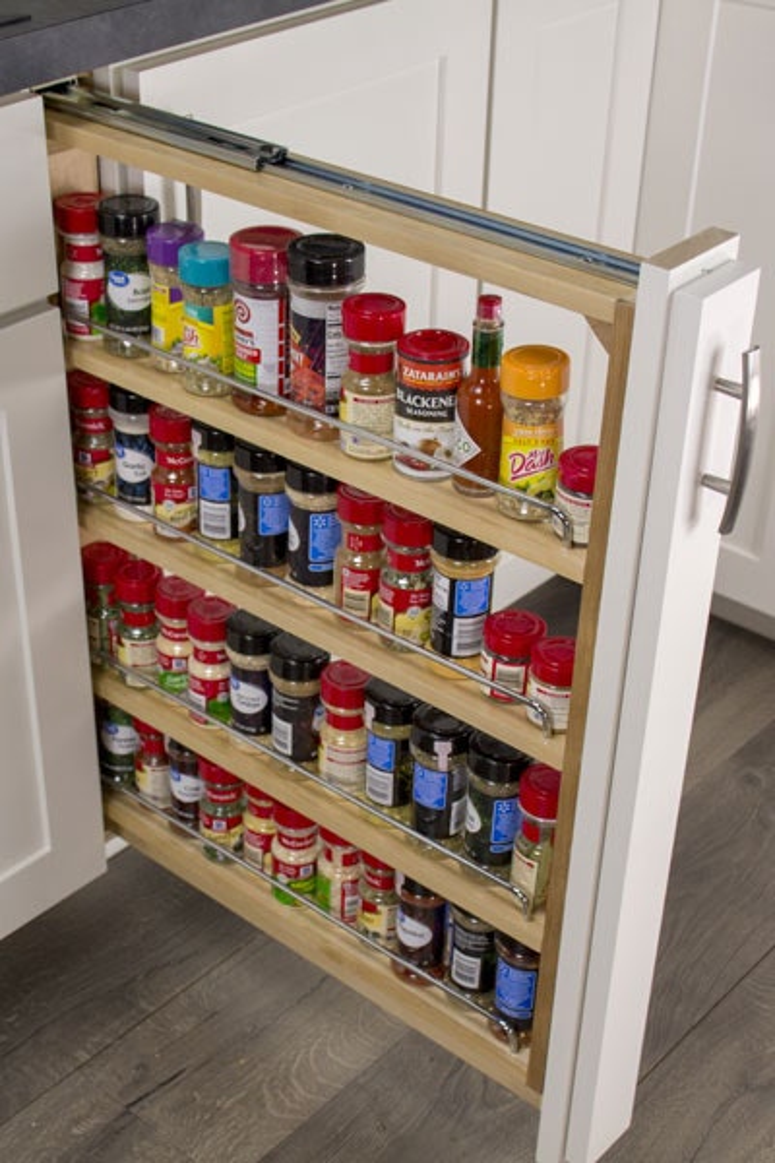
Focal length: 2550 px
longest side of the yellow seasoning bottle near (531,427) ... 0.11 m
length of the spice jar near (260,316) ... 0.13 m
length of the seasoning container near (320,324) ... 0.14 m
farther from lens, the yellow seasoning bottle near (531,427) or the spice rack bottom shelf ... the spice rack bottom shelf
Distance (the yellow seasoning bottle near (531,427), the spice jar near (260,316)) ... 0.22 m
